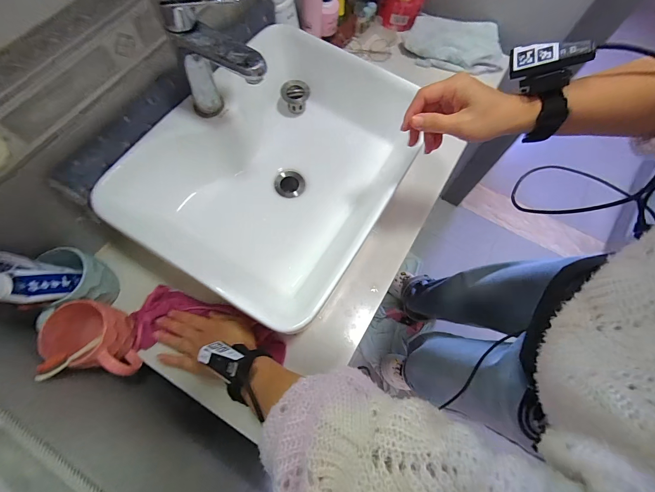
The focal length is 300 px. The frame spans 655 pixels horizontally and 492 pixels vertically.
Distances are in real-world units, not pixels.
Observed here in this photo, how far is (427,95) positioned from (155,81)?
1.311ft

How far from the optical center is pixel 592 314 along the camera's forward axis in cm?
26.4

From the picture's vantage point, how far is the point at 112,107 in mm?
419

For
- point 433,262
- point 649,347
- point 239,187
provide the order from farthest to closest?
1. point 433,262
2. point 239,187
3. point 649,347

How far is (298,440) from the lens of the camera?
0.803 feet

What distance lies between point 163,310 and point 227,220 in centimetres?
18.3

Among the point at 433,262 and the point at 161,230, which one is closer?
the point at 161,230

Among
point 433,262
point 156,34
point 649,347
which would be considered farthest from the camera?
point 433,262

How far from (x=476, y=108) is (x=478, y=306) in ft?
1.85

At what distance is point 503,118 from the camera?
0.32m

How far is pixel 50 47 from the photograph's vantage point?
33.2 centimetres

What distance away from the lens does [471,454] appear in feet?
0.60

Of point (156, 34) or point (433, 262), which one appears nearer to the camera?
point (156, 34)

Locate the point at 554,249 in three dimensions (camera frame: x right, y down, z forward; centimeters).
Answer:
(96.0, 1.5, 127.0)

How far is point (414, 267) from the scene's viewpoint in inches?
47.74

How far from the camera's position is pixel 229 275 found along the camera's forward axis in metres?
0.50

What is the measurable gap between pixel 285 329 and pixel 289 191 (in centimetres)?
30.1

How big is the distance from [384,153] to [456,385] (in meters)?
0.47

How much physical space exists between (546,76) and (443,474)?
14.39 inches

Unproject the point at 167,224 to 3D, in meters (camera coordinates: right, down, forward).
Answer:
(-0.264, -0.035, 0.496)

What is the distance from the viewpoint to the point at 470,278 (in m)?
0.76

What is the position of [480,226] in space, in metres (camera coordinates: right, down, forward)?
(0.684, -0.086, 1.348)

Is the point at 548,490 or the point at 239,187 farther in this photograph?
the point at 239,187
